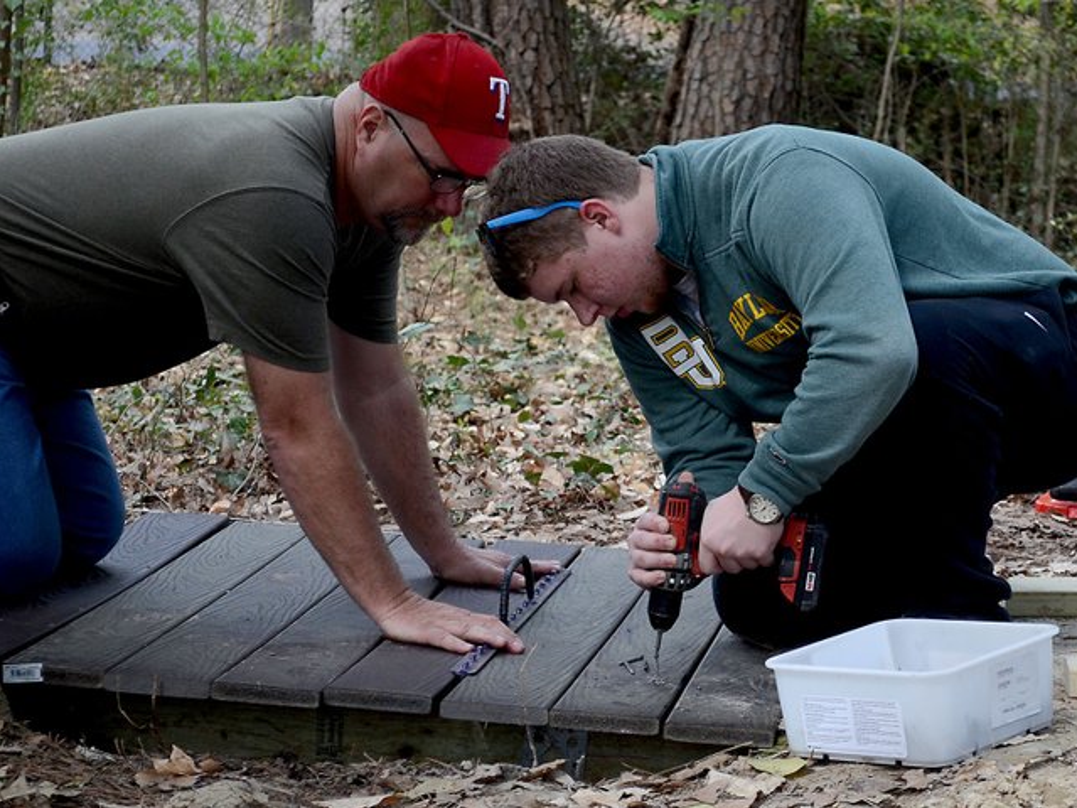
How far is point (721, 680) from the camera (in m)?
3.240
